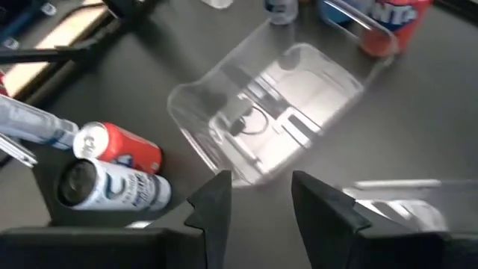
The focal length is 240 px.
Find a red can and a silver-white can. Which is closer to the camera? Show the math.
Red can: at (103, 142), depth ≈ 31.3 cm
Silver-white can: at (100, 185), depth ≈ 26.1 cm
Compare the depths: 26.1 < 31.3
Closer: silver-white can
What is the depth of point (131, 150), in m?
0.347
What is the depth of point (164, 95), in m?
0.465
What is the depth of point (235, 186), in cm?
37.5
